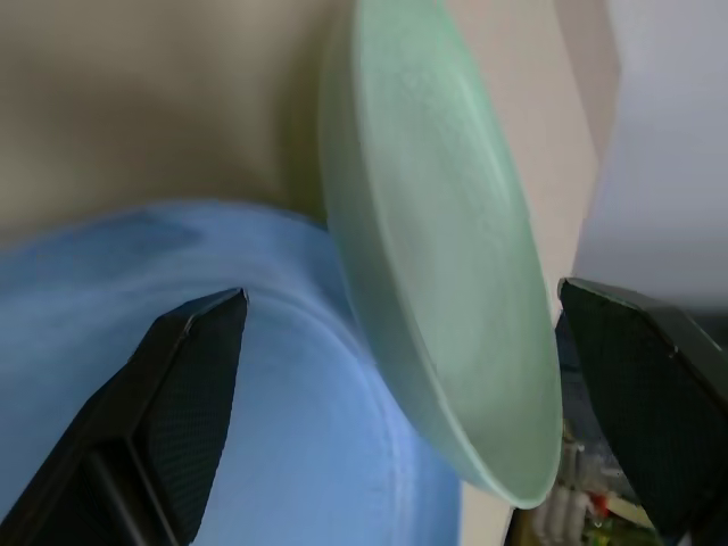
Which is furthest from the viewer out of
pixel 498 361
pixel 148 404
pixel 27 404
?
pixel 498 361

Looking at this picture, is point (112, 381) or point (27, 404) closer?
point (112, 381)

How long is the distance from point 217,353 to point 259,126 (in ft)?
0.315

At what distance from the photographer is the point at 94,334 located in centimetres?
10.1

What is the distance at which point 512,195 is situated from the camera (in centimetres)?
24.1

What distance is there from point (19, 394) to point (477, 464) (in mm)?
105

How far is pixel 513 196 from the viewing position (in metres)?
0.241

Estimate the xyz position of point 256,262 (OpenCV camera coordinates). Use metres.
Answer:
(-0.029, -0.003, 0.129)

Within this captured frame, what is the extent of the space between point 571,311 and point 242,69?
12.5 cm

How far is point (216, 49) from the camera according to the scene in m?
0.141

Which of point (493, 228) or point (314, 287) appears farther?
point (493, 228)

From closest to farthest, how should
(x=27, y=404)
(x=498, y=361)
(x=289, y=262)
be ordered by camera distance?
(x=27, y=404) → (x=289, y=262) → (x=498, y=361)

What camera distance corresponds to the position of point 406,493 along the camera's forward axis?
19.5cm

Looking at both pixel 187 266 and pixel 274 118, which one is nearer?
pixel 187 266

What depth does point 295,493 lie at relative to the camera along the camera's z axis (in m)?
0.152

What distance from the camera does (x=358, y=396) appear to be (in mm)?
178

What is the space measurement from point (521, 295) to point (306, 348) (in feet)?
0.416

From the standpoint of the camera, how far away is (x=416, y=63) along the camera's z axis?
190mm

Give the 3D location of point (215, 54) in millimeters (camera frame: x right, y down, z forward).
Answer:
(-45, -69, 141)

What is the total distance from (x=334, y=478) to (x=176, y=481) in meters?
0.114

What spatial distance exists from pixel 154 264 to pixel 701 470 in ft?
0.364

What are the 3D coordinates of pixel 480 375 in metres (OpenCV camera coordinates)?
(0.055, 0.046, 0.201)

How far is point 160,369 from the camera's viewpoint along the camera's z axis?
64 millimetres
